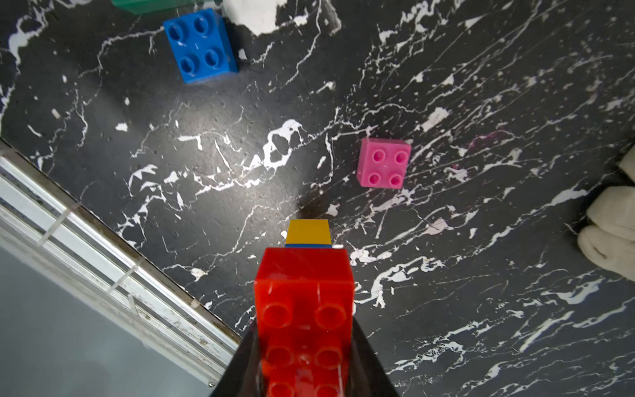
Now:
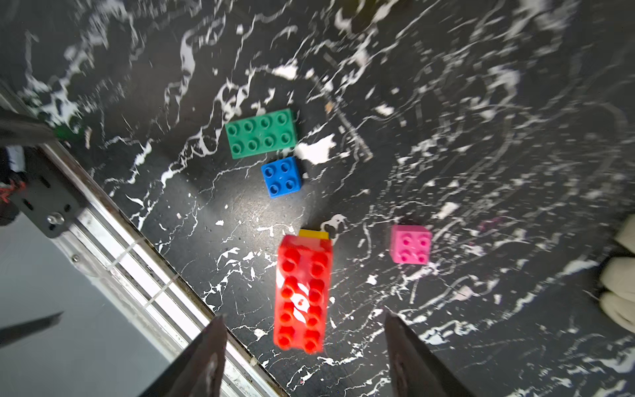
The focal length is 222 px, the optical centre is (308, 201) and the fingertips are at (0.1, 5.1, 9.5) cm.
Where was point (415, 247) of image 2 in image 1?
[389, 165]
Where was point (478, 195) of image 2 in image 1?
[476, 99]
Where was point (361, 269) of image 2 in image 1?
[320, 197]
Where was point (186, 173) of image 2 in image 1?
[50, 40]
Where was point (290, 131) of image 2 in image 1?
out of view
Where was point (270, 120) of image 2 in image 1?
out of view
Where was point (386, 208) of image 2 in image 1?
[356, 113]
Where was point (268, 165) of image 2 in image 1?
[173, 21]
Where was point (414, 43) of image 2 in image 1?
out of view
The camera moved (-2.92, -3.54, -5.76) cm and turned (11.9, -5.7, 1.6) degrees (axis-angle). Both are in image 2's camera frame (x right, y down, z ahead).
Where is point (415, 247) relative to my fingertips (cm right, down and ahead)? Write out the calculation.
Same point in image 1: (389, 165)
Lens distortion: small, but non-square pixels can throw off triangulation
Estimated depth ~ 22.0 cm
Right of the camera ~ 10.6 cm
Down from the camera ~ 4.2 cm
Offset = (right, down, depth) - fingertips = (10.6, 4.2, 22.0) - (0.1, 5.1, 9.5) = (10.5, -0.9, 12.5) cm
Is that point where the fingertips would close? no
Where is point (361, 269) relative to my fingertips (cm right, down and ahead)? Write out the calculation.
Same point in image 1: (320, 197)
Lens distortion: small, but non-square pixels can throw off triangulation
Estimated depth ~ 25.3 cm
Right of the camera ~ 6.1 cm
Down from the camera ~ 7.2 cm
Offset = (right, down, depth) - fingertips = (6.1, 7.2, 25.3) - (0.1, 5.1, 9.5) = (6.0, 2.1, 15.8) cm
Is that point where the fingertips would close? no
